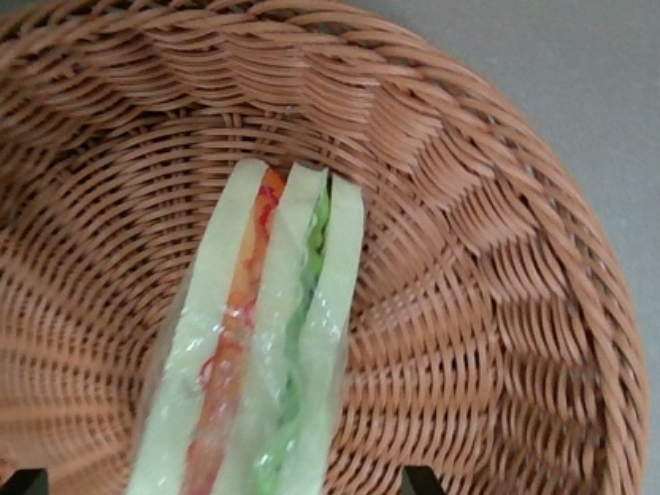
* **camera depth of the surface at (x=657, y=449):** 25.6 cm
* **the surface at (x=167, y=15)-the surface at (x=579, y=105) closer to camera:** The surface at (x=167, y=15)
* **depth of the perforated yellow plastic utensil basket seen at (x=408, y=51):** Not visible
